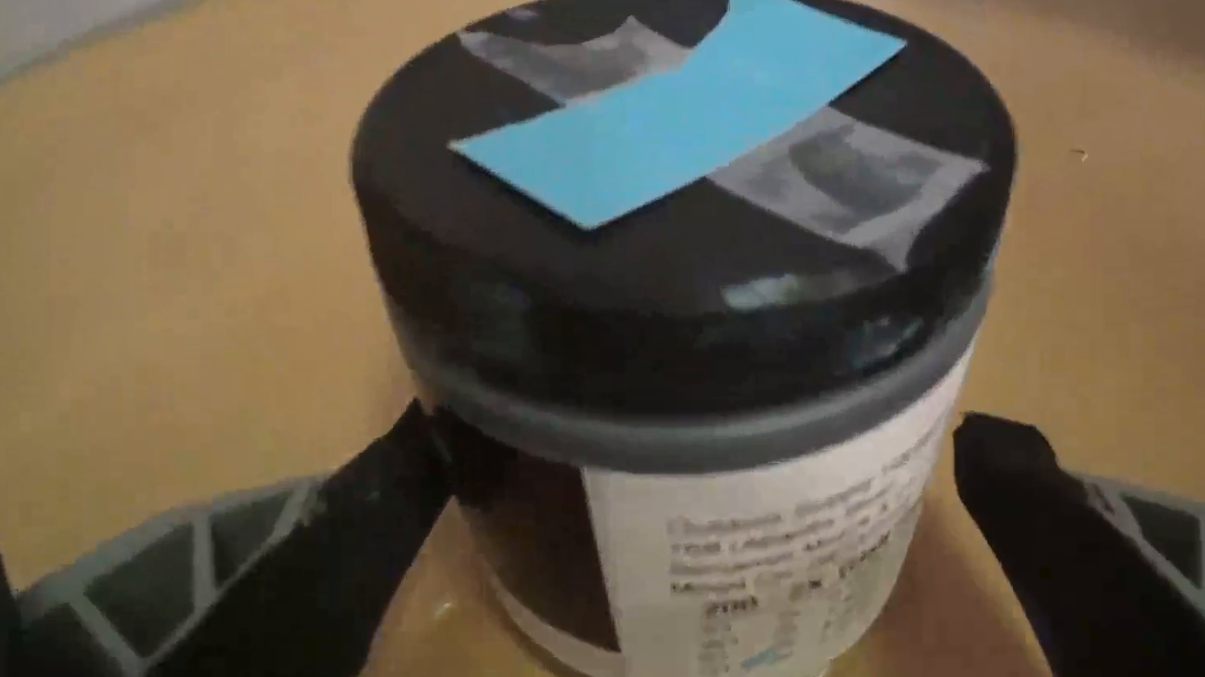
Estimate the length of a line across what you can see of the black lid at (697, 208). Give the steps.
True size ≈ 5.9 cm
Edges: (372, 254), (1013, 165)
Size in pixels = √((1013 − 372)² + (254 − 165)²) = 647 px
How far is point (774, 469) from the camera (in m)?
0.071
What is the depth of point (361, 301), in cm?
17.6
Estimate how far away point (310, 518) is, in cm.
8.2
